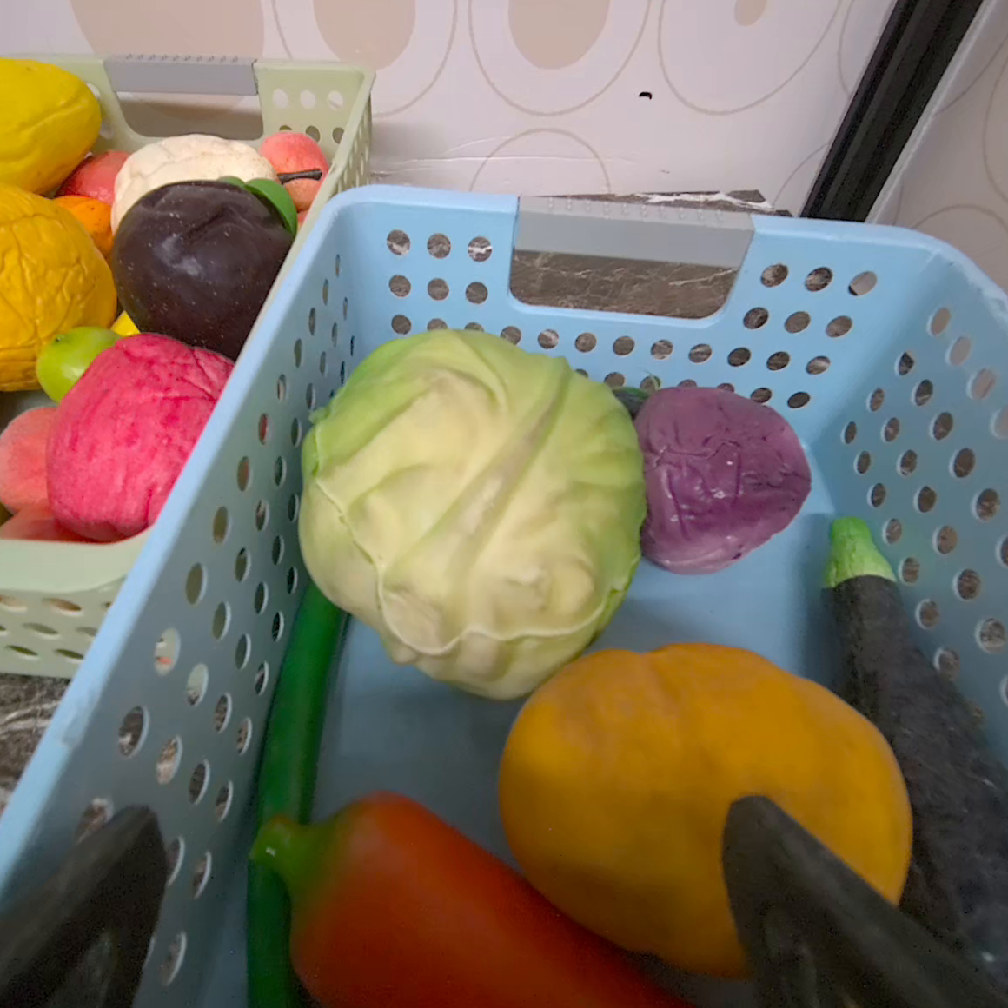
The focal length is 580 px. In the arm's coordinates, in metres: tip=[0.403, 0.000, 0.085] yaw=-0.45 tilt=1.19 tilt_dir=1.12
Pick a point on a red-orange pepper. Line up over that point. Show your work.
Red-orange pepper: pixel (451, 913)
Spot straight below the gripper: (440, 875)
Gap right in the picture ≈ 0.002 m
Gap up in the picture ≈ -0.006 m
Picture right, in the arm's axes = (cos(yaw), sin(yaw)) = (cos(-0.45), sin(-0.45)) = (0.900, -0.435)
Picture up, in the arm's axes = (-sin(yaw), cos(yaw)) = (0.435, 0.900)
Move = gap right × picture right + gap up × picture up = 0.002 × (0.900, -0.435) + (-0.006) × (0.435, 0.900) = (-0.001, -0.006) m
Target = tip + move = (0.403, 0.000) + (-0.001, -0.006) = (0.402, -0.006) m
Distance to move = √((-0.001)² + (-0.006)²) = 0.006 m
Lined up before the move (within 0.02 m)? 0.006 < 0.02, so yes
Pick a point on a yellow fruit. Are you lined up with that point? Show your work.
Yellow fruit: pixel (677, 776)
Spot straight below the gripper: (440, 875)
Gap right in the picture ≈ 0.047 m
Gap up in the picture ≈ 0.013 m
Picture right, in the arm's axes = (cos(yaw), sin(yaw)) = (cos(-0.45), sin(-0.45)) = (0.900, -0.435)
Picture up, in the arm's axes = (-sin(yaw), cos(yaw)) = (0.435, 0.900)
Move = gap right × picture right + gap up × picture up = 0.047 × (0.900, -0.435) + 0.013 × (0.435, 0.900) = (0.048, -0.009) m
Target = tip + move = (0.403, 0.000) + (0.048, -0.009) = (0.451, -0.009) m
Distance to move = √(0.048² + (-0.009)²) = 0.049 m
Lined up (within 0.02 m)? 0.049 ≥ 0.02, so no
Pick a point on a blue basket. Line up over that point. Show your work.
Blue basket: pixel (190, 615)
Spot straight below the gripper: (440, 875)
Gap right in the picture ≈ -0.053 m
Gap up in the picture ≈ 0.040 m
Picture right, in the arm's axes = (cos(yaw), sin(yaw)) = (cos(-0.45), sin(-0.45)) = (0.900, -0.435)
Picture up, in the arm's axes = (-sin(yaw), cos(yaw)) = (0.435, 0.900)
Move = gap right × picture right + gap up × picture up = -0.053 × (0.900, -0.435) + 0.040 × (0.435, 0.900) = (-0.030, 0.059) m
Target = tip + move = (0.403, 0.000) + (-0.030, 0.059) = (0.373, 0.059) m
Distance to move = √((-0.030)² + 0.059²) = 0.066 m
Lined up before the move (within 0.02 m)? 0.066 ≥ 0.02, so no
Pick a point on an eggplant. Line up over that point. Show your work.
Eggplant: pixel (920, 722)
Spot straight below the gripper: (440, 875)
Gap right in the picture ≈ 0.124 m
Gap up in the picture ≈ 0.033 m
Picture right, in the arm's axes = (cos(yaw), sin(yaw)) = (cos(-0.45), sin(-0.45)) = (0.900, -0.435)
Picture up, in the arm's axes = (-sin(yaw), cos(yaw)) = (0.435, 0.900)
Move = gap right × picture right + gap up × picture up = 0.124 × (0.900, -0.435) + 0.033 × (0.435, 0.900) = (0.126, -0.024) m
Target = tip + move = (0.403, 0.000) + (0.126, -0.024) = (0.529, -0.024) m
Distance to move = √(0.126² + (-0.024)²) = 0.128 m
Lined up before the move (within 0.02 m)? 0.128 ≥ 0.02, so no
